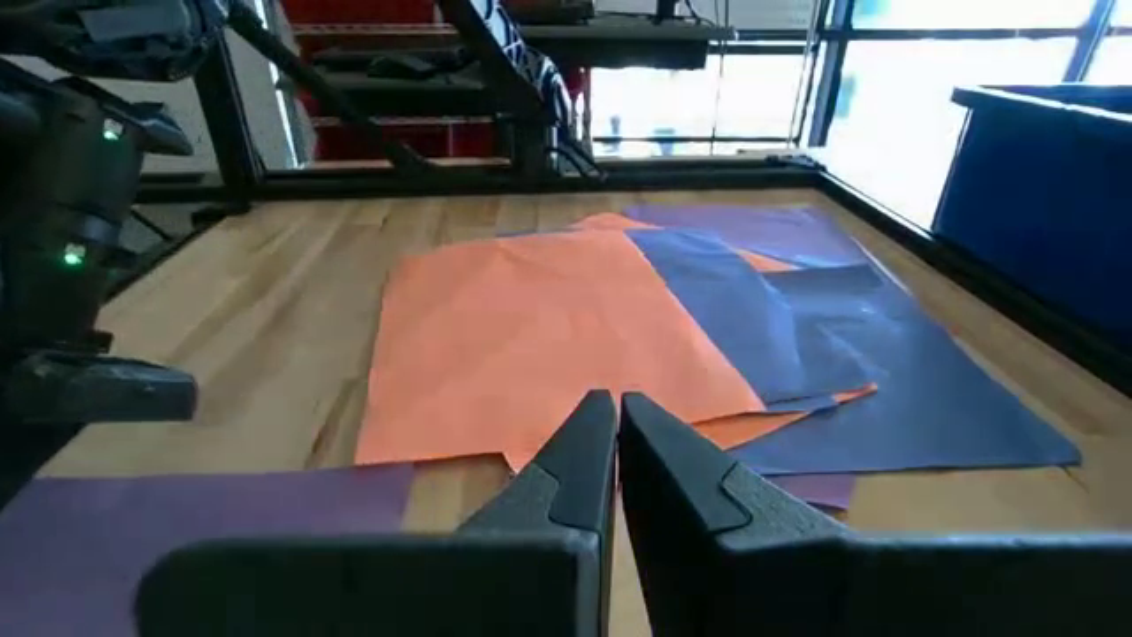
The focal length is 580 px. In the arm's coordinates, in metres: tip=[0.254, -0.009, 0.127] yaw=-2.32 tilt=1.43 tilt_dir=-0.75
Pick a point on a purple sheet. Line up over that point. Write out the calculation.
Purple sheet: at (89, 529)
Where the gripper would land: below the picture
Error right in the picture ≈ -0.239 m
Error up in the picture ≈ 0.101 m
Picture right, in the arm's axes = (cos(yaw), sin(yaw)) = (cos(-2.32), sin(-2.32)) = (-0.681, -0.732)
Picture up, in the arm's axes = (-sin(yaw), cos(yaw)) = (0.732, -0.681)
Move = error right × picture right + error up × picture up = -0.239 × (-0.681, -0.732) + 0.101 × (0.732, -0.681) = (0.237, 0.106) m
Goal = tip + move = (0.254, -0.009) + (0.237, 0.106) = (0.491, 0.097) m
Length of the move = √(0.237² + 0.106²) = 0.260 m
Lined up already (within 0.02 m)? 0.260 ≥ 0.02, so no
